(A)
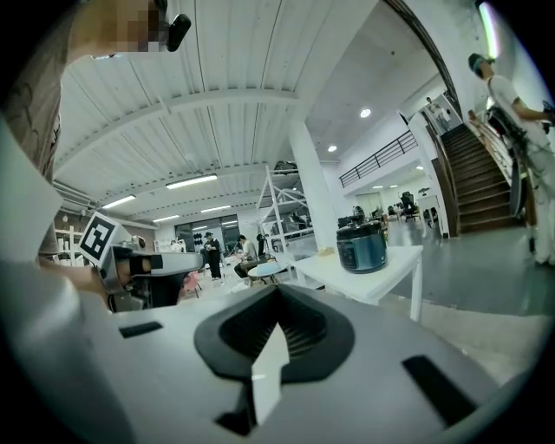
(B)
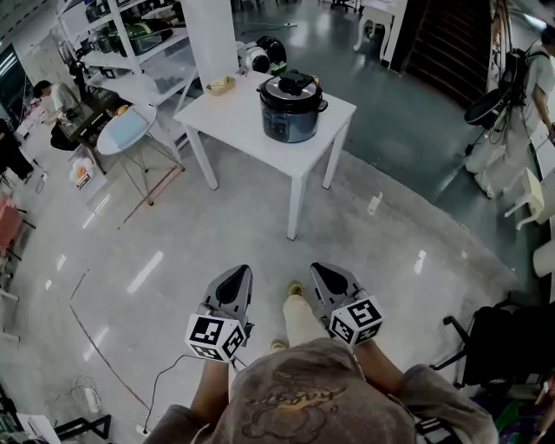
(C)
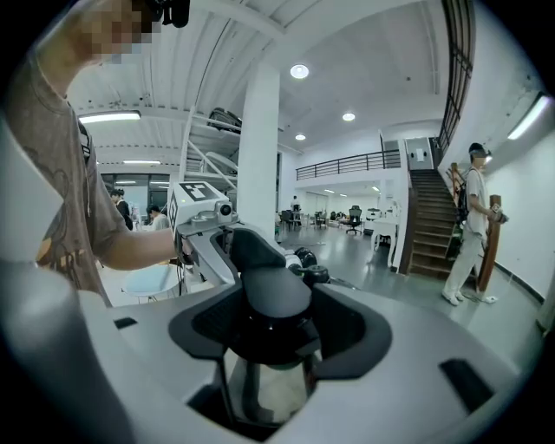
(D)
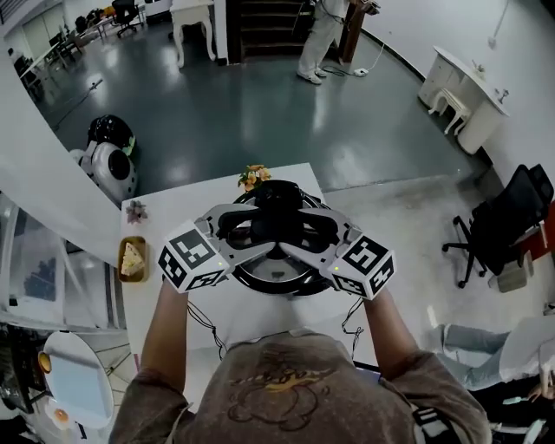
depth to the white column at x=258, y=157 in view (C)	94 centimetres
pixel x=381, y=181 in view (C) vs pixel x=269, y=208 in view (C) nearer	pixel x=269, y=208 in view (C)
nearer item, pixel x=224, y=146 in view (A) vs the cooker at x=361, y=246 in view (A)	the cooker at x=361, y=246 in view (A)
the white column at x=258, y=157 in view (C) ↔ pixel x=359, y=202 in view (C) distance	672 centimetres
